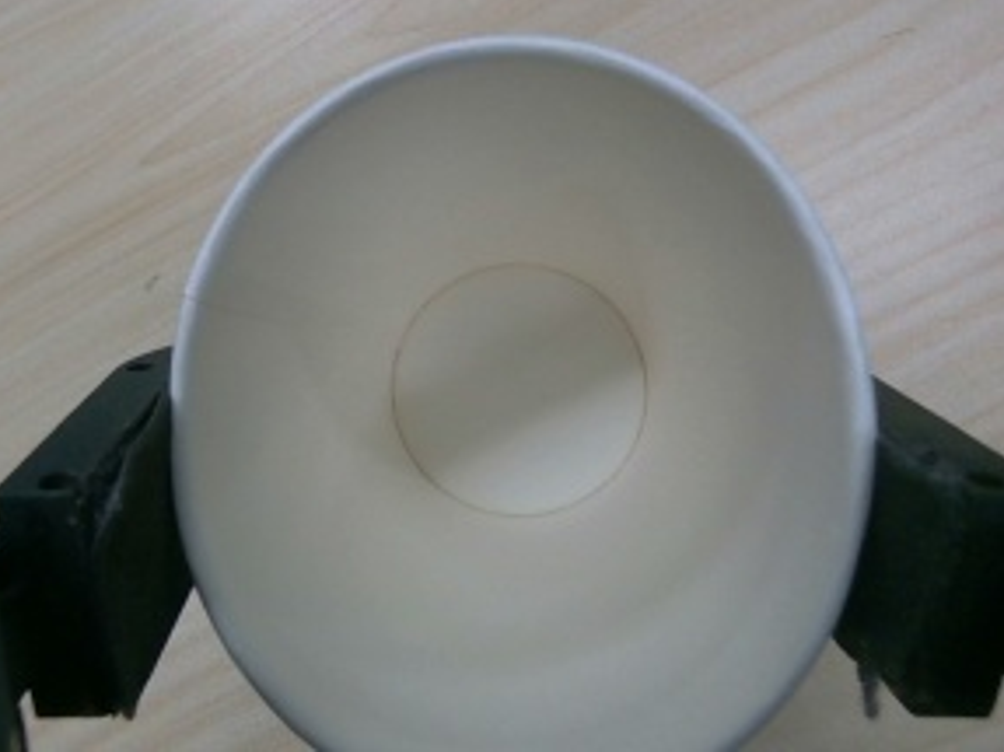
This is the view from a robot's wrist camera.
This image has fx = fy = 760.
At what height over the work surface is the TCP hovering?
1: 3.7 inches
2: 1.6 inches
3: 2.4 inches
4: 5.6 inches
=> 3
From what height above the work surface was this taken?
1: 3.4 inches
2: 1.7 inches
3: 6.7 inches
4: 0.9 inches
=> 3
